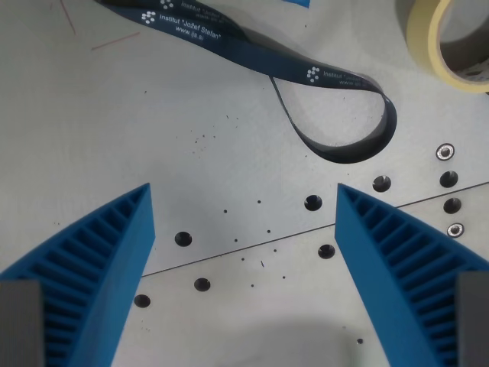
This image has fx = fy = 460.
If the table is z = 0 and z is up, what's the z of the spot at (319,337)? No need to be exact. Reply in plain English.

The spot at (319,337) is 0 cm above the table.

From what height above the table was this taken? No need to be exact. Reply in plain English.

The lens's height over the table is 42 cm.

